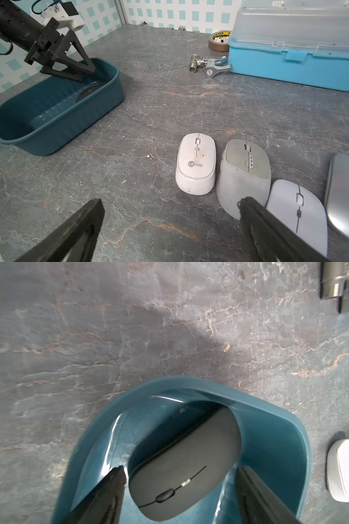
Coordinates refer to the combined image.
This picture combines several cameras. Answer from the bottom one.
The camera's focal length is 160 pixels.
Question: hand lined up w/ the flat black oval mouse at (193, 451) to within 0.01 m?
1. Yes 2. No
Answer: 2. No

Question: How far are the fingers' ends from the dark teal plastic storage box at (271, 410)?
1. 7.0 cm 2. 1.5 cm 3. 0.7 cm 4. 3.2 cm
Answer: 1. 7.0 cm

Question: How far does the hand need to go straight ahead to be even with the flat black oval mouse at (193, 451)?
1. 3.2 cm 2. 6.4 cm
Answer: 1. 3.2 cm

